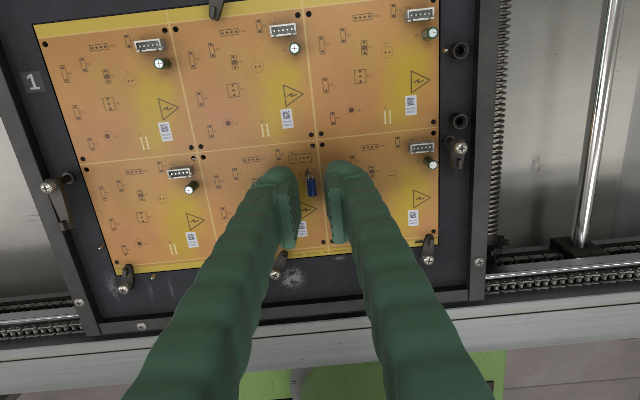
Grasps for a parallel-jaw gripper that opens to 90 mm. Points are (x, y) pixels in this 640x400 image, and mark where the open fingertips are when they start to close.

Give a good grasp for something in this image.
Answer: [[423, 174], [479, 120]]

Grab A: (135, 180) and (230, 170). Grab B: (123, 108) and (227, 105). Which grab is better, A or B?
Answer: A

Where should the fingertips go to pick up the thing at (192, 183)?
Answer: [[158, 152], [207, 202]]

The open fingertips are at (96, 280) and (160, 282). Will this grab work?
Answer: Yes

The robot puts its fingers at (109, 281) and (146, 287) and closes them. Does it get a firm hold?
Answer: Yes

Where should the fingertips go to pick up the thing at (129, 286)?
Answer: [[106, 276], [149, 277]]

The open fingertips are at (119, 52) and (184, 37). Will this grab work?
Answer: Yes

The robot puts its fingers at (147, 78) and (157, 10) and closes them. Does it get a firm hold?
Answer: No

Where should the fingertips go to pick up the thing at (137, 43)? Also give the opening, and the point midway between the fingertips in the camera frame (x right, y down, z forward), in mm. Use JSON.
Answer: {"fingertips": [[118, 64], [187, 26]], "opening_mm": 48, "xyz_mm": [-98, -91, 222]}

